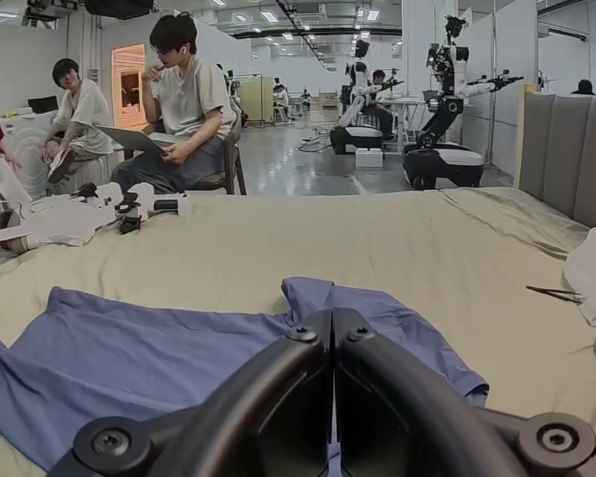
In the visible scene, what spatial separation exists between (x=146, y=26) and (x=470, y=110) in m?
7.09

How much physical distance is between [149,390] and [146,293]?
0.23 m

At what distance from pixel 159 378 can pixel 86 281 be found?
33.3 centimetres

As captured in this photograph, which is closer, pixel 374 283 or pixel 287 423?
pixel 287 423

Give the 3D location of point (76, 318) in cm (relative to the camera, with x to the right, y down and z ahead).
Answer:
(-38.5, 15.5, 46.4)

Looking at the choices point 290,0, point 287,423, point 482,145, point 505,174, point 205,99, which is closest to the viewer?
point 287,423

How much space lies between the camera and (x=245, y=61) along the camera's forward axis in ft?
22.03

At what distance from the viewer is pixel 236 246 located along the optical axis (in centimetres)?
72.7

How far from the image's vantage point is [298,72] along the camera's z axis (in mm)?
6587

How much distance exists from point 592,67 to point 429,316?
844.7 cm

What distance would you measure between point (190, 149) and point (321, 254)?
92.3 centimetres

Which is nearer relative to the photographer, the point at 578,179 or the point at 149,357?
the point at 149,357

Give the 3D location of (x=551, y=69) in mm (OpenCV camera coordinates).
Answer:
(6318, -3959, 5279)

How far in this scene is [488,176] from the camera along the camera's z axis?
8.844ft

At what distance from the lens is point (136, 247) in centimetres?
72.7

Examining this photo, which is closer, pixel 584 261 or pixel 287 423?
pixel 287 423

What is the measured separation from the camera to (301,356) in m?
0.08

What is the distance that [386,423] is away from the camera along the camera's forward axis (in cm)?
7.2

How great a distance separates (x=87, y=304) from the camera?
1.614 feet

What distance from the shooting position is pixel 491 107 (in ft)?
9.21

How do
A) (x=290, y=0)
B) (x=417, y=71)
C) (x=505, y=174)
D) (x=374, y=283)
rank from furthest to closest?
(x=290, y=0), (x=417, y=71), (x=505, y=174), (x=374, y=283)

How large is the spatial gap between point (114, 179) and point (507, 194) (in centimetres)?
163.3

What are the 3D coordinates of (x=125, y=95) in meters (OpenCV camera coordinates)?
(-4.220, -3.128, 6.323)
